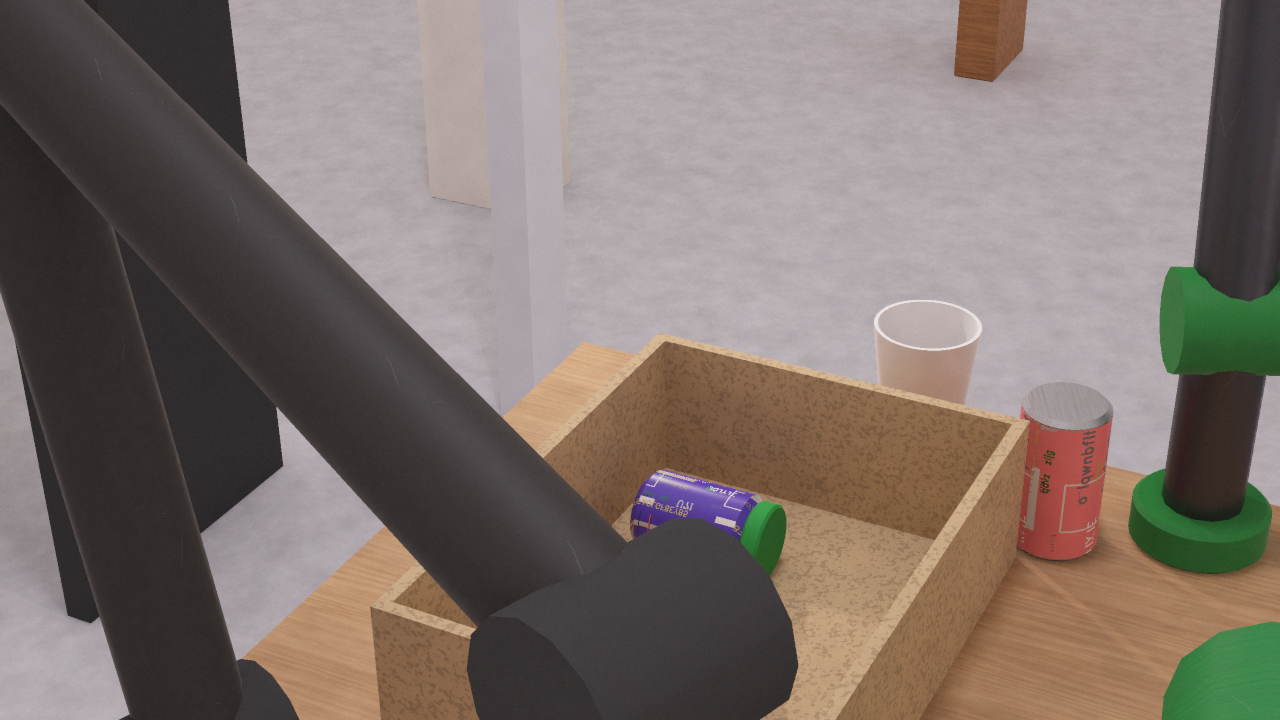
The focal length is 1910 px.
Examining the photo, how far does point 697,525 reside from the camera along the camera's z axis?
0.701 m

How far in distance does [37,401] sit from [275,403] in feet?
0.881

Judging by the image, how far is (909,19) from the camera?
16.803ft

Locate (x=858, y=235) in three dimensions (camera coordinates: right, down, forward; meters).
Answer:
(0.453, -0.258, 3.960)

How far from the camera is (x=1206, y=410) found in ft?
4.513

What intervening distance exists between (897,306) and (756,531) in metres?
0.281

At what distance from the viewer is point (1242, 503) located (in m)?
1.425

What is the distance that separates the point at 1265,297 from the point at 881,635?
0.396m

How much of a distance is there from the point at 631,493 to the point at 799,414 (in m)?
0.147

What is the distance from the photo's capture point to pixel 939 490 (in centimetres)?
143.2

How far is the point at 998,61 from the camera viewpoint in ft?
15.452

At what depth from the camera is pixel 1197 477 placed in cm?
140.3

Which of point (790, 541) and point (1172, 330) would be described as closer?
point (1172, 330)

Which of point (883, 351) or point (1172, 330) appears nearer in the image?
point (1172, 330)

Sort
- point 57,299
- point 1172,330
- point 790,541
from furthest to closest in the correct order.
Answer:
point 790,541 > point 1172,330 > point 57,299

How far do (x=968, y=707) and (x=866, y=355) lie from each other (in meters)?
2.249

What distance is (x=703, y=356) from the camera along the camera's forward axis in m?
1.480

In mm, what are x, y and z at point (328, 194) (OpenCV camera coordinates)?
(-678, -360, 4162)

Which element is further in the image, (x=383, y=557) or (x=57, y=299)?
(x=383, y=557)

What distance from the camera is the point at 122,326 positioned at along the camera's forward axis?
38.66 inches

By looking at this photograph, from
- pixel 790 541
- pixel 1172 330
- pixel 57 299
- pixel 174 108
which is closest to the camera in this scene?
pixel 174 108

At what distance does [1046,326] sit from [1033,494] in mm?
2253

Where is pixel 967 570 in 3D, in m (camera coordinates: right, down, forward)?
(0.224, 0.144, 1.308)
